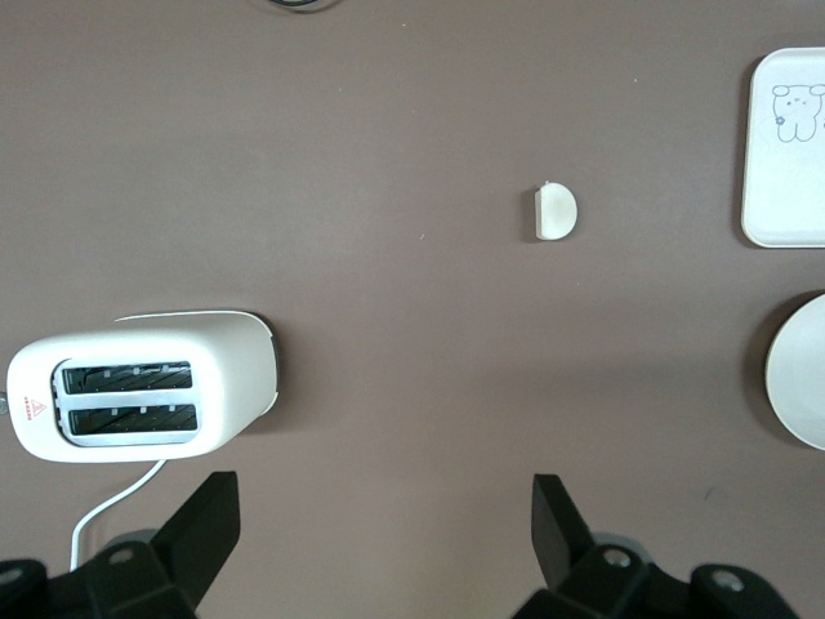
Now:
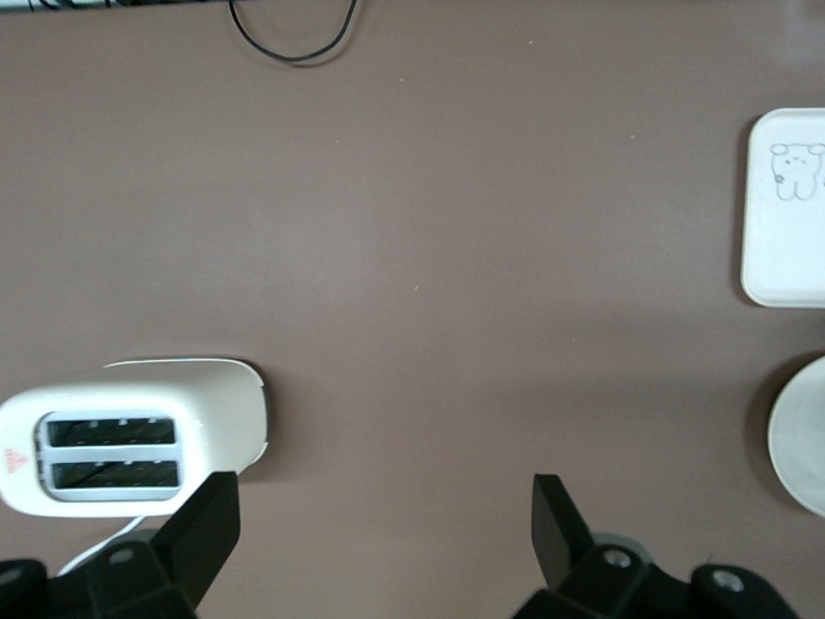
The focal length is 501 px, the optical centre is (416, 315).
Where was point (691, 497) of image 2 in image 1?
[692, 435]
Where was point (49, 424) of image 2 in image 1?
[65, 372]
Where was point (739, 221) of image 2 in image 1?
[740, 163]
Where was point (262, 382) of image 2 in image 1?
[271, 333]
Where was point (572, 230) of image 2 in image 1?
[576, 175]
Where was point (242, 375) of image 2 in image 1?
[252, 327]
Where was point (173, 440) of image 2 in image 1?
[189, 384]
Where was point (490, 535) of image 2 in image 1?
[498, 478]
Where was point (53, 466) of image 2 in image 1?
[70, 413]
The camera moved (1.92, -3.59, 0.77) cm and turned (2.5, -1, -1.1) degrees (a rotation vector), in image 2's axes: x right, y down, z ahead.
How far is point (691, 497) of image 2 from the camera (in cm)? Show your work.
Match in image 1: (692, 435)
Lens distortion: small
With the camera's turn undone = (692, 435) rotated by (-2.5, 1, 1.1) degrees = (704, 465)
Shift in y = 465 − 497 = -32 px
Pixels from centre = 465 − 315 = 150 px
Depth = (focal length × move down − pixels from centre × move ahead) ÷ shift = (501 × (-3.59) − 150 × 0.77) ÷ (-32) = (-1798.59 − 115.5) ÷ (-32) = -1914.09 ÷ (-32) = 59.8 cm
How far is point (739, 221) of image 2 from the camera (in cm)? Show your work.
Match in image 1: (740, 163)
Lens distortion: small
With the camera's turn undone = (740, 163) rotated by (-2.5, 1, 1.1) degrees = (751, 191)
Shift in y = 191 − 221 = -30 px
Pixels from centre = 191 − 315 = -124 px
Depth = (focal length × move down − pixels from centre × move ahead) ÷ shift = (501 × (-3.59) − (-124) × 0.77) ÷ (-30) = (-1798.59 − (-95.48)) ÷ (-30) = -1703.11 ÷ (-30) = 56.8 cm
